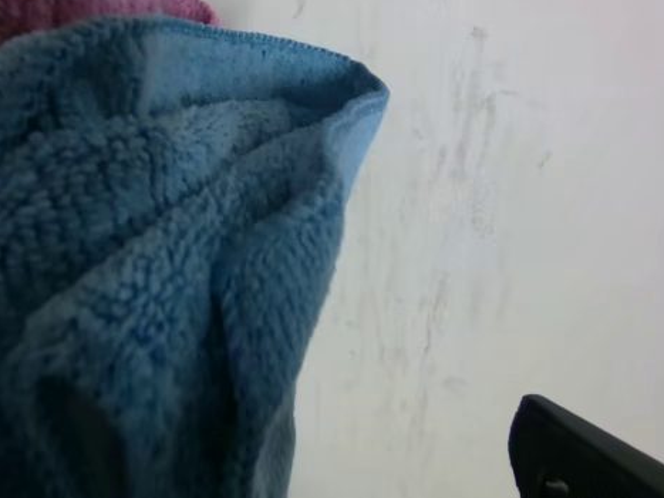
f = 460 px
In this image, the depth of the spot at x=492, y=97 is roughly 24.3 cm.
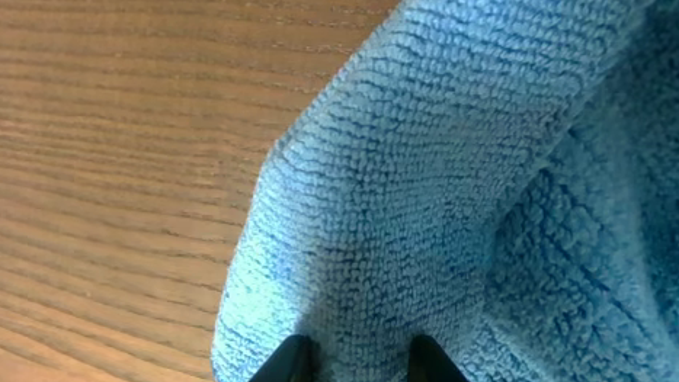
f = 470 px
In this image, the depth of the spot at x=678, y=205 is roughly 8.7 cm.
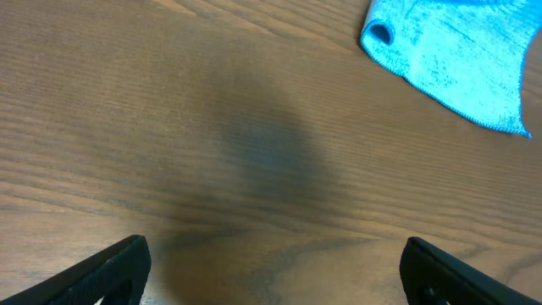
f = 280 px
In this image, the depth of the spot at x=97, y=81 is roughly 20.3 cm.
